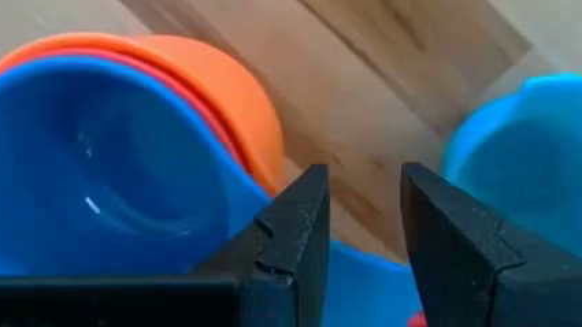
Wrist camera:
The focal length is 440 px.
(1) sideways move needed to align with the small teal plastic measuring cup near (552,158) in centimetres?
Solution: 5 right
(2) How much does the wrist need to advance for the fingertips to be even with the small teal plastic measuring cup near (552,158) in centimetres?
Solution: 2
